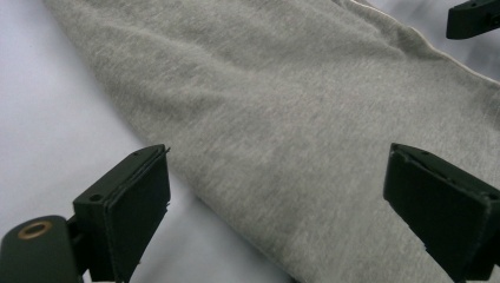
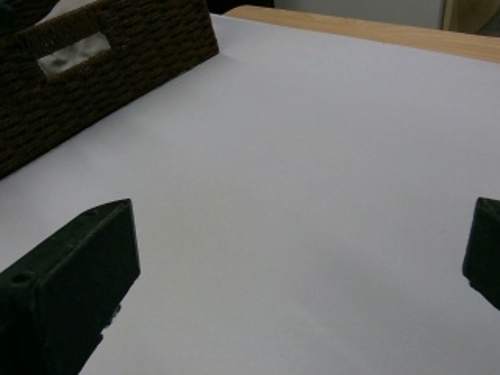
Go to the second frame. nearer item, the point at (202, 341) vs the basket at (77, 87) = point at (202, 341)
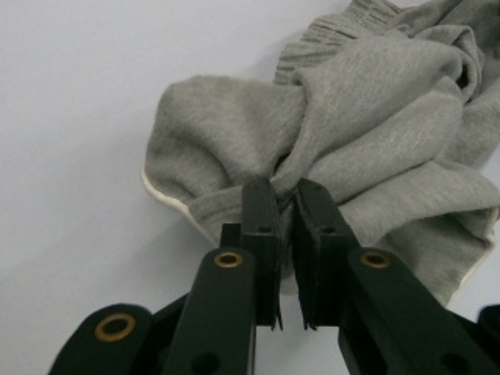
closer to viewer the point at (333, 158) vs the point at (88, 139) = point at (333, 158)
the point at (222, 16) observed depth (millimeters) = 276
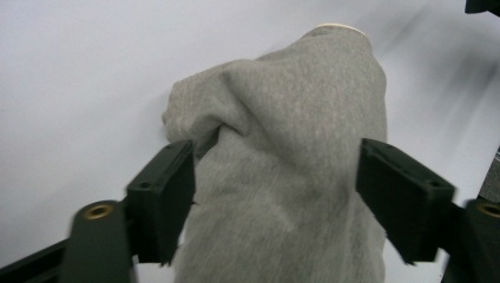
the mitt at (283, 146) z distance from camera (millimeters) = 130
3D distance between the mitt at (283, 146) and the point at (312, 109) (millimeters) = 29
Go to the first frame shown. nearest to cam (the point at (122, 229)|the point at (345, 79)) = point at (122, 229)
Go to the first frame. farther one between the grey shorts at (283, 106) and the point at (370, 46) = point at (370, 46)
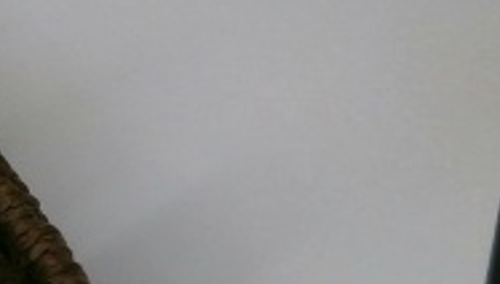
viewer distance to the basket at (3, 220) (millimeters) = 91
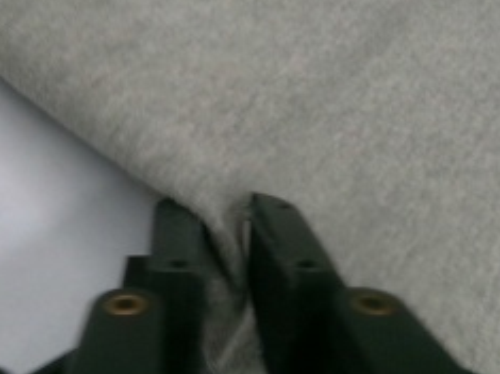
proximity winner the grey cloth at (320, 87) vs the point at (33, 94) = point at (33, 94)
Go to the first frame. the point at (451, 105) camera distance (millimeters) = 206
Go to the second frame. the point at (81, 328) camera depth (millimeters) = 71
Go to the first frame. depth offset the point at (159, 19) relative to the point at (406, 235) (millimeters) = 24
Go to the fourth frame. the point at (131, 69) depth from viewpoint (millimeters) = 248
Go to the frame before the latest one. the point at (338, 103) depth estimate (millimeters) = 284
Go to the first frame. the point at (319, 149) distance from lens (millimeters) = 158
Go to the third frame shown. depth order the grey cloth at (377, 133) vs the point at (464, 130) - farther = point at (464, 130)
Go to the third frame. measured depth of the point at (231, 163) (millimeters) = 127
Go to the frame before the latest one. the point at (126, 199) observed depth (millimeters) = 238
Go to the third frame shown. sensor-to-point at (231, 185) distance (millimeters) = 135
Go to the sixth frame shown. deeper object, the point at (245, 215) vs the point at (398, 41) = point at (398, 41)
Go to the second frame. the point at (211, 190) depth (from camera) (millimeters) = 304
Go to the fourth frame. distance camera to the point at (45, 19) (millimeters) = 263
